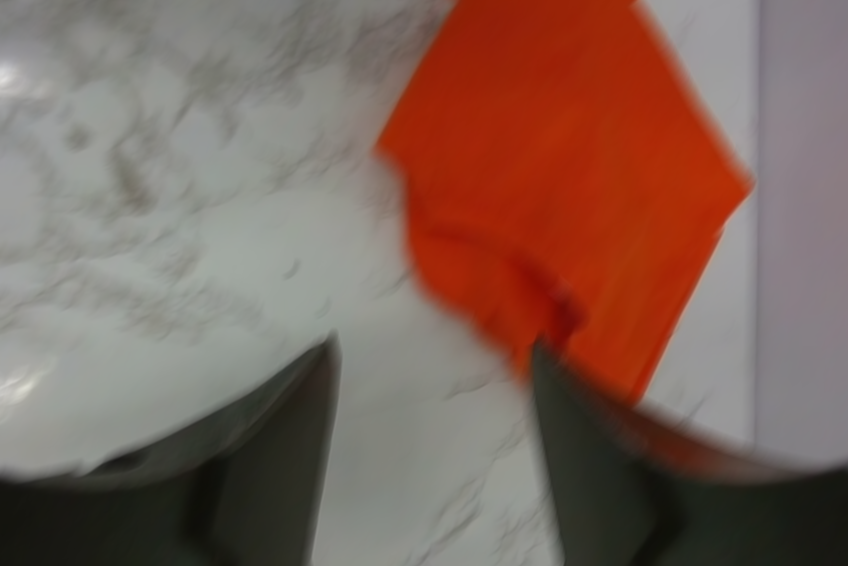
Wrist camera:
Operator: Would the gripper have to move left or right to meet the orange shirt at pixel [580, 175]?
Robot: right
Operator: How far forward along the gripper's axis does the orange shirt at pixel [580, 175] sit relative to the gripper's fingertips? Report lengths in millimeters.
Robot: about 131 millimetres
